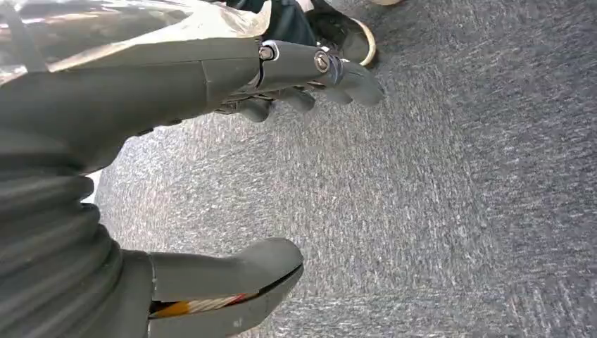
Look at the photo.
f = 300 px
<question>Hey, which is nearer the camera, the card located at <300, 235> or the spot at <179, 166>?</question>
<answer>I can't answer that: there isn't a card in the photo.</answer>
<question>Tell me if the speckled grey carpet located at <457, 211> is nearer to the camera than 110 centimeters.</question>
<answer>yes</answer>
